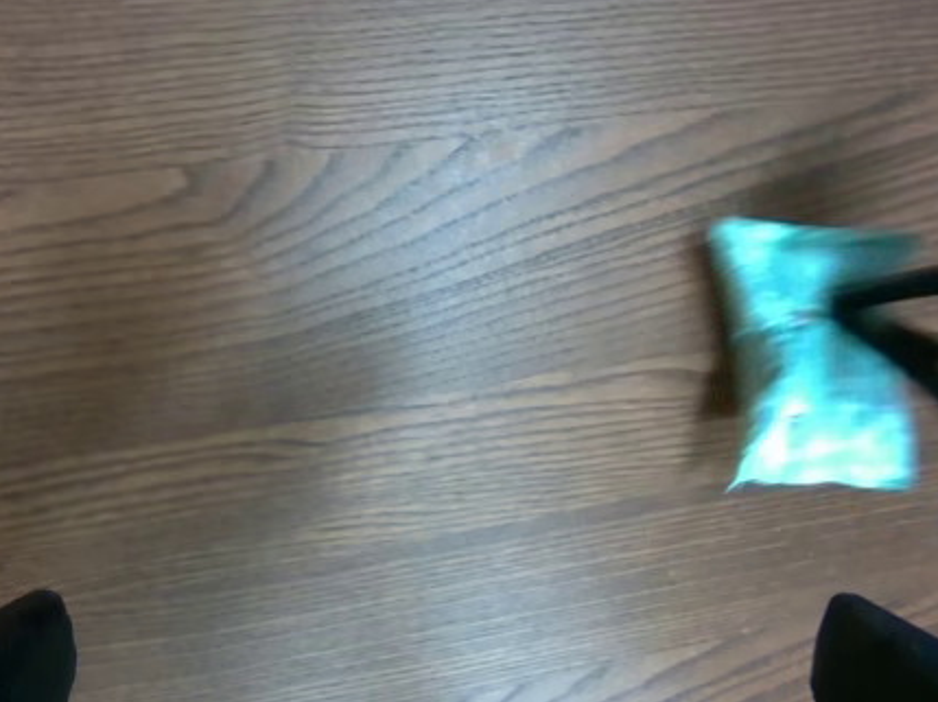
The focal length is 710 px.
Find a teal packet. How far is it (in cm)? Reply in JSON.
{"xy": [821, 396], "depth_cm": 34.0}
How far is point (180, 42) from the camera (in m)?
0.311
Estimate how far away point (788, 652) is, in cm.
40.6
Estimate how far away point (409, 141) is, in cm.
33.2
